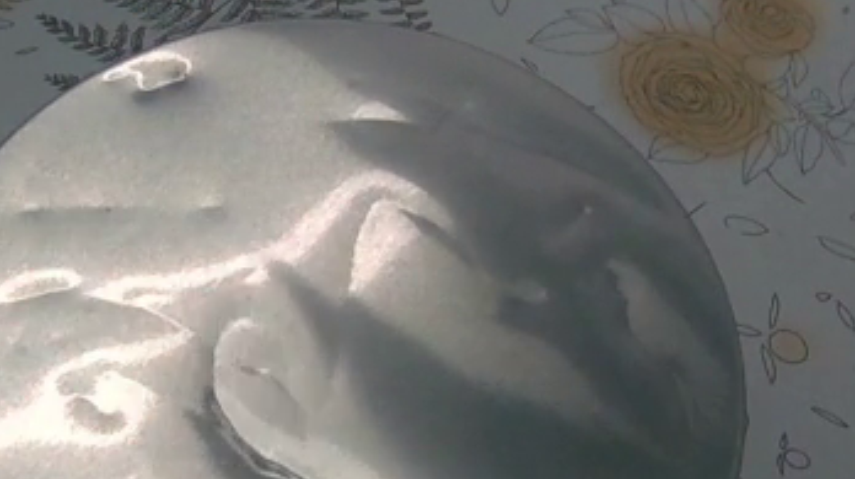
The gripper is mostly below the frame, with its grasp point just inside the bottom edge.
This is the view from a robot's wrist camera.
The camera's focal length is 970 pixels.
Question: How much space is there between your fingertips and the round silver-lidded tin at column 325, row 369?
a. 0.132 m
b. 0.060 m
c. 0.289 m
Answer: b. 0.060 m

